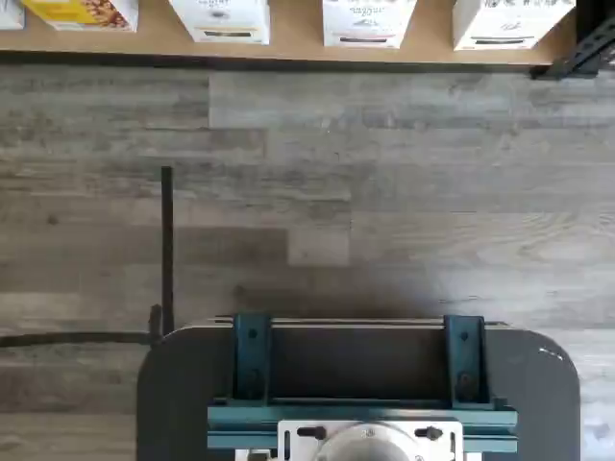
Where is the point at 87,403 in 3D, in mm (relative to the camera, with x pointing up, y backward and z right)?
(-276, -991, -387)

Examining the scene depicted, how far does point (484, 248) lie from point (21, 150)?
80.9cm

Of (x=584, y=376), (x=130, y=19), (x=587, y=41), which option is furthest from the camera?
(x=584, y=376)

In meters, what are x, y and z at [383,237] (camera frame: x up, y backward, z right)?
(0.006, -0.984, 0.116)

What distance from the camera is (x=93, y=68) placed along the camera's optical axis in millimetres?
1003

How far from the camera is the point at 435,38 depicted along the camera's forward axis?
91.8 centimetres

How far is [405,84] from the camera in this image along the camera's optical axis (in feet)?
3.247

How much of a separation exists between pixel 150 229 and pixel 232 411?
19.69 inches

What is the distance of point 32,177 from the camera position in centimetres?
100.3

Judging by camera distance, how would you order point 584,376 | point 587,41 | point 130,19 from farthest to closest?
1. point 584,376
2. point 130,19
3. point 587,41

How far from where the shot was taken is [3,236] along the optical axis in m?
1.003

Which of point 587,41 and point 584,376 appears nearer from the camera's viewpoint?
point 587,41

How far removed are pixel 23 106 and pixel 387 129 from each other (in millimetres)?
627

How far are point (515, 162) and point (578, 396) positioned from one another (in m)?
0.452

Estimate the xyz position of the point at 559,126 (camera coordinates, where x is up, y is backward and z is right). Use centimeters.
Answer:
(19.3, -98.4, 41.2)

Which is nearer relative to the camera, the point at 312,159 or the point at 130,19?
the point at 130,19

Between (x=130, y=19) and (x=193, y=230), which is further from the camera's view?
(x=193, y=230)

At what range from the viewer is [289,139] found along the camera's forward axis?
3.256 ft

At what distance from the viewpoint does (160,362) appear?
2.158 feet

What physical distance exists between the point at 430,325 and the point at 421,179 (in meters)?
0.381

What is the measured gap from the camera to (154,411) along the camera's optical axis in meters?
0.656

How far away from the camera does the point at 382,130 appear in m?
0.988

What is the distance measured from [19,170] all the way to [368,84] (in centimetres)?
61.7
